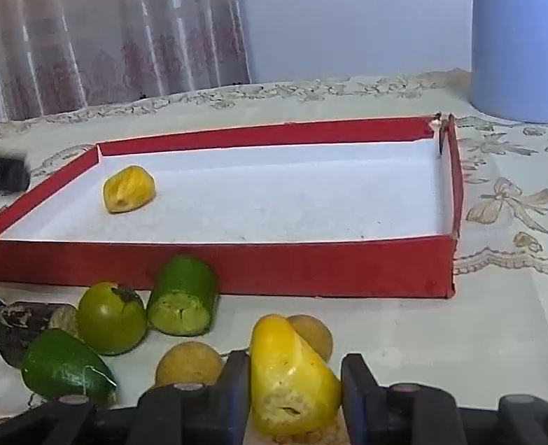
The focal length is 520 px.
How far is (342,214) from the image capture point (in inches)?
13.54

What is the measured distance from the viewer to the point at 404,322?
0.24 m

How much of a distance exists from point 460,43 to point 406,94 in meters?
0.65

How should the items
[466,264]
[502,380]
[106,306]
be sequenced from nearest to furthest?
[502,380] < [106,306] < [466,264]

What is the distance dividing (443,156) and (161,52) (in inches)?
45.61

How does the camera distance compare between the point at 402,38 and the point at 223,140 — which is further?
the point at 402,38

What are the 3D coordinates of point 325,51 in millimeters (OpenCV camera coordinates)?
(136, -466, 1367)

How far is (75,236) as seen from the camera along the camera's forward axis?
1.239ft

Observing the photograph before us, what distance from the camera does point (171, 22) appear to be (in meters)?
1.36

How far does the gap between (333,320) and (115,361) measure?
108mm

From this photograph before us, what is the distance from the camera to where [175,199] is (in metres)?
0.41

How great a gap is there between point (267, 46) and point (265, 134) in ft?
3.67

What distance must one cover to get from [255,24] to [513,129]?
45.10 inches

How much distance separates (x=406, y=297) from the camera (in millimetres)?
253

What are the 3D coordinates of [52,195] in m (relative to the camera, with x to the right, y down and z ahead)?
(-0.188, -0.024, 0.416)

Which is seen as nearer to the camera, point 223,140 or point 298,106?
point 223,140

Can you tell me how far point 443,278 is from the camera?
0.24m

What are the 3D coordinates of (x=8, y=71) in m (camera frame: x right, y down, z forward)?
(-0.610, -0.348, 1.056)

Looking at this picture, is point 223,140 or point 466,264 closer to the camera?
point 466,264

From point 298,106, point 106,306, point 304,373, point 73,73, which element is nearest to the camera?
point 304,373

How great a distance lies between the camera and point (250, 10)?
56.70 inches

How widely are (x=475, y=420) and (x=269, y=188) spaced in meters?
0.32

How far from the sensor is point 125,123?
0.69m
